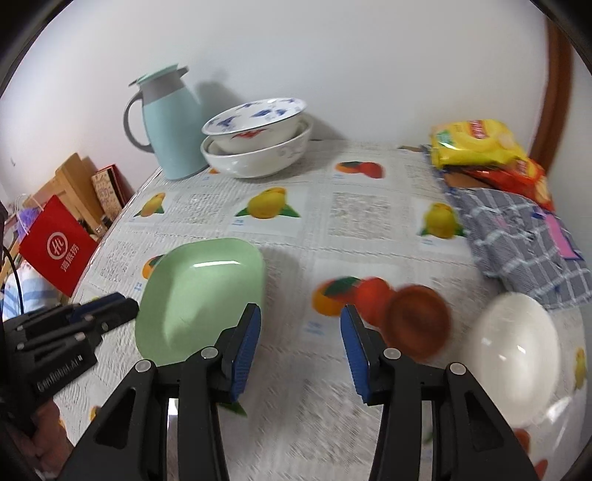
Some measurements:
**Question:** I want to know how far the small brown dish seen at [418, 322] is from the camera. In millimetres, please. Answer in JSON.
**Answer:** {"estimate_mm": 179}

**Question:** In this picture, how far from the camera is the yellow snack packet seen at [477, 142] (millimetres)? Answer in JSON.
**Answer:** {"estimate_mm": 261}

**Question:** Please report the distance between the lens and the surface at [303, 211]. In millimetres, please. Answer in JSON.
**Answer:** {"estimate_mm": 301}

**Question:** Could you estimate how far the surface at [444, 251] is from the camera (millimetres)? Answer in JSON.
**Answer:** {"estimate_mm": 242}

